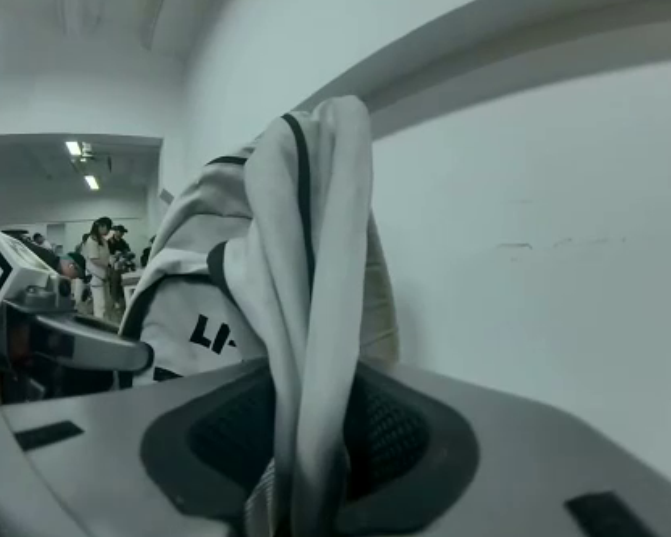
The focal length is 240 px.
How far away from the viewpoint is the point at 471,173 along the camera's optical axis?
512mm

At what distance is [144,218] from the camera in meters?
3.433

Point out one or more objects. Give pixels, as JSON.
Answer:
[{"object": "bag", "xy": [310, 342]}]

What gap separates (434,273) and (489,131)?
378 mm

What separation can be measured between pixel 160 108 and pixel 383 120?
224.7 centimetres

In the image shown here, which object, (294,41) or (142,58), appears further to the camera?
(142,58)

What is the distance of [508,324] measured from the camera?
515 millimetres

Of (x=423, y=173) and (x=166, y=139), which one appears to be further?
(x=166, y=139)

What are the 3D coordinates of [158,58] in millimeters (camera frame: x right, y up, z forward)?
(-1740, 1988, 1490)

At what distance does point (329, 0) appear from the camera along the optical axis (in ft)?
1.583

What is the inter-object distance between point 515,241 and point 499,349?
0.262 m

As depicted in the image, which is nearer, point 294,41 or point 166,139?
point 294,41

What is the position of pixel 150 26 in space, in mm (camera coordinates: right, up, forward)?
(-1686, 2125, 1184)

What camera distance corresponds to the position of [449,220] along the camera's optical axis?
577mm

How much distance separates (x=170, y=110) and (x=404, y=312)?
8.331 ft

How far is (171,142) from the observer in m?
1.750

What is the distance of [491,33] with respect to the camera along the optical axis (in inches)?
13.70

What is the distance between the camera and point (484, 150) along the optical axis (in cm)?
47.6
